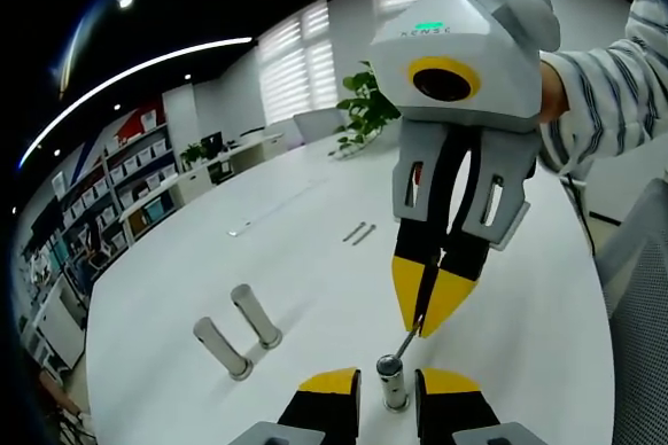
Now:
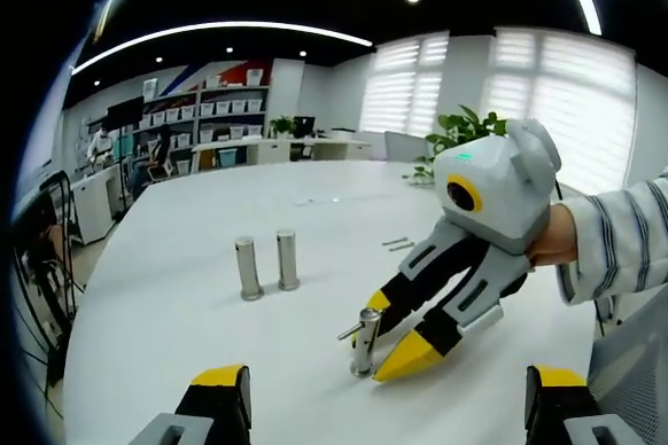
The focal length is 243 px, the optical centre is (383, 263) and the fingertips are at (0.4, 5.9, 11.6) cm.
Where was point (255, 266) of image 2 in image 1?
[226, 341]
